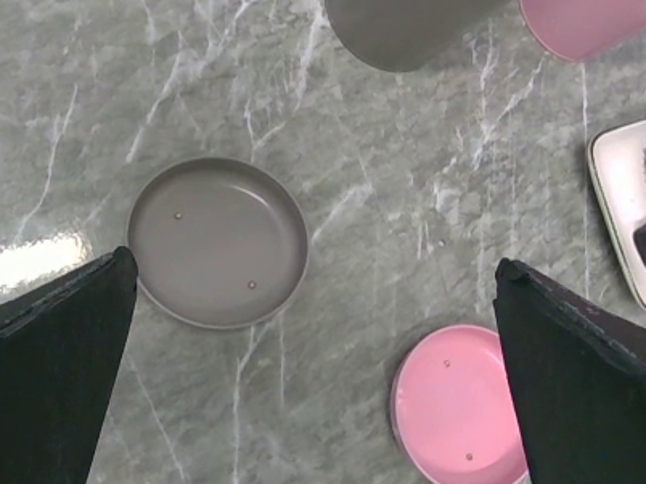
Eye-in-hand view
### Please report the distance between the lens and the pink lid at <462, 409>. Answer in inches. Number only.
17.8

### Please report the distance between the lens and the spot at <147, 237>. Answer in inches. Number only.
15.4

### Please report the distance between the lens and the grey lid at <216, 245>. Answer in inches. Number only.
16.0

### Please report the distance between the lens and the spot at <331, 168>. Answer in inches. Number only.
17.6

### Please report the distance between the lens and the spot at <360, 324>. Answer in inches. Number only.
17.4

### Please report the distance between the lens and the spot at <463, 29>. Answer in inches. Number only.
16.3

